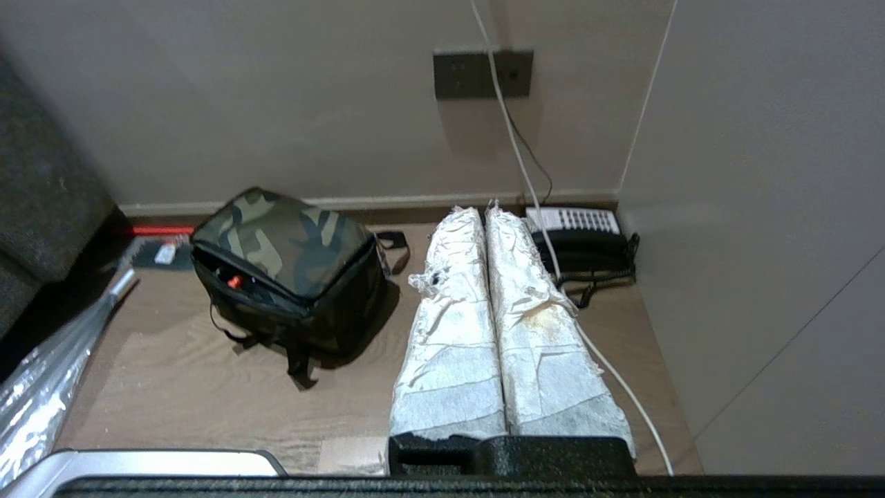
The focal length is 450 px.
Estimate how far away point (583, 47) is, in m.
0.760
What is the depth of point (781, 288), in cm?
50.0
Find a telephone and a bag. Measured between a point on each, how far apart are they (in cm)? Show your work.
Telephone: pixel (584, 236), depth ≈ 91.3 cm
Bag: pixel (287, 259), depth ≈ 77.2 cm
Gap in the image plane ≈ 55.9 cm
Depth gap = 91.3 - 77.2 = 14.1 cm
Distance = √(gap in the image plane² + depth gap²) = √(55.9² + 14.1²) = 57.7 cm
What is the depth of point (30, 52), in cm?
76.8
